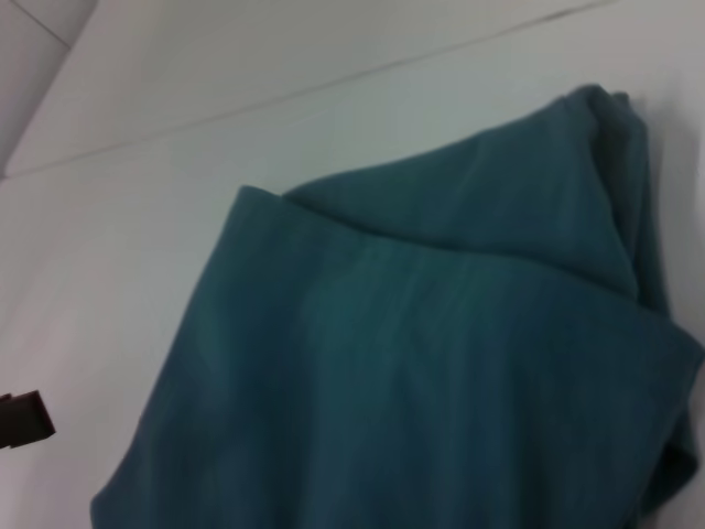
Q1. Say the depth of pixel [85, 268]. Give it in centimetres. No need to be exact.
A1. roughly 55 centimetres

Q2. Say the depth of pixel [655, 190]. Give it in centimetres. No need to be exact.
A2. roughly 27 centimetres

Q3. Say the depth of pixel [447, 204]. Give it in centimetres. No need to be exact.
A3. roughly 33 centimetres

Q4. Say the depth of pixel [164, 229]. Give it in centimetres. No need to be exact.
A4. roughly 50 centimetres

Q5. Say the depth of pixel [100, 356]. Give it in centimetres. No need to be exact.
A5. roughly 47 centimetres

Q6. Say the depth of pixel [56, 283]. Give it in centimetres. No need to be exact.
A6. roughly 57 centimetres

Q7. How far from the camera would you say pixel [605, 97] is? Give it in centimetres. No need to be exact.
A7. roughly 30 centimetres

